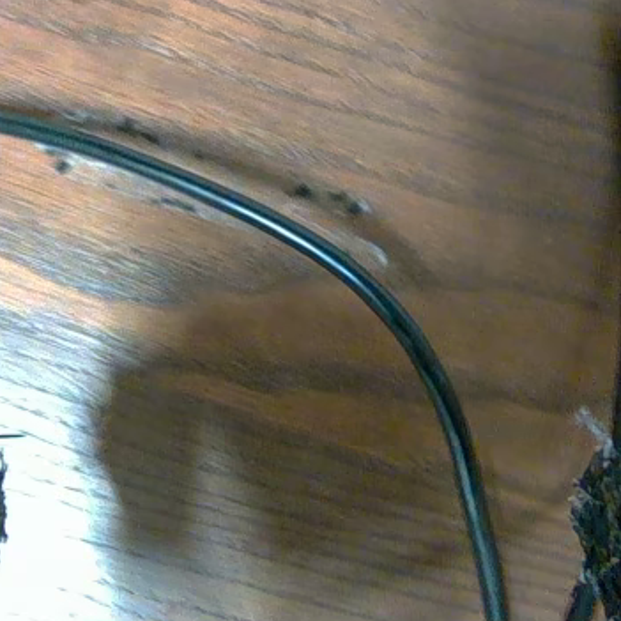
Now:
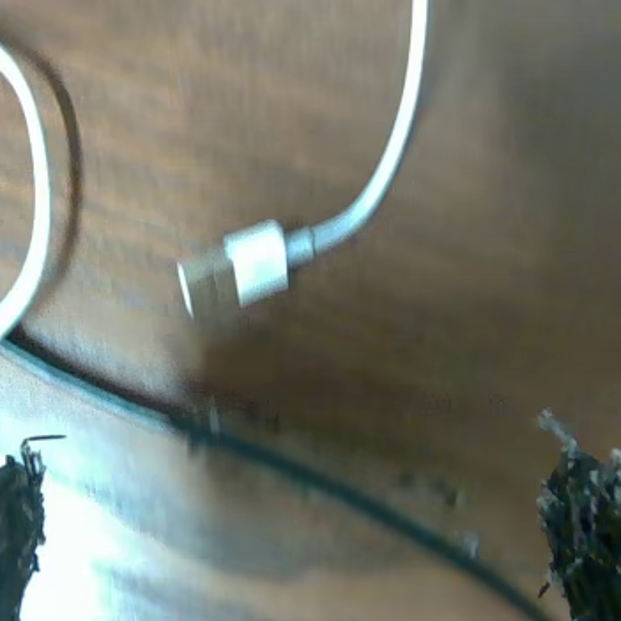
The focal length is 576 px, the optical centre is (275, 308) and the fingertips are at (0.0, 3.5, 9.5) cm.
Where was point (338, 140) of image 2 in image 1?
out of view
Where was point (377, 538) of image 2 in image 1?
[274, 258]
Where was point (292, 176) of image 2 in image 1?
out of view
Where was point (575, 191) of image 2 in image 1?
out of view
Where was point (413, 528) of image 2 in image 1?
[311, 240]
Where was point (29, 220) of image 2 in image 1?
out of view
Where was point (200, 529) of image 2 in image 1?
[77, 255]
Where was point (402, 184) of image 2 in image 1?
out of view
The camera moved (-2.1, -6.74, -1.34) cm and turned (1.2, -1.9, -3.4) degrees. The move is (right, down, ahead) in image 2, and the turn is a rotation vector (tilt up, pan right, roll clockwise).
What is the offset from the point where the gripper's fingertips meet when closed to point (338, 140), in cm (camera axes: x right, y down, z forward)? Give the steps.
In image 1: out of view, so can't triangulate
Estimated depth: about 15.1 cm
Right of the camera = (x - centre x) * depth / focal length = (338 - 275) * 15.1 / 576 = 1.7 cm
Down from the camera = (y - centre y) * depth / focal length = (140 - 308) * 15.1 / 576 = -4.4 cm
From the fingertips = (right, down, depth) - fingertips = (1.7, -4.4, 15.1) - (0.0, 3.5, 9.5) = (1.7, -7.9, 5.6) cm
Between the fingers? no
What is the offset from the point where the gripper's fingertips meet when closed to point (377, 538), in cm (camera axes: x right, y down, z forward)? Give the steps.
In image 1: (274, 258)
Lens distortion: small
With the camera's turn undone = (274, 258) rotated by (-1.2, 1.9, 3.4) degrees = (296, 271)
Shift in y = 271 - 538 = -267 px
Pixels from centre = 271 - 308 = -37 px
Depth = (focal length * move down - pixels from centre * move ahead) / shift = (576 * (-6.74) - (-37) * (-1.34)) / (-267) = (-3882.24 - 49.58) / (-267) = -3931.82 / (-267) = 14.7 cm
Right of the camera = (x - centre x) * depth / focal length = (377 - 275) * 14.7 / 576 = 2.6 cm
Down from the camera = (y - centre y) * depth / focal length = (538 - 308) * 14.7 / 576 = 5.9 cm
From the fingertips = (right, down, depth) - fingertips = (2.6, 5.9, 14.7) - (0.0, 3.5, 9.5) = (2.6, 2.4, 5.2) cm
Between the fingers? no
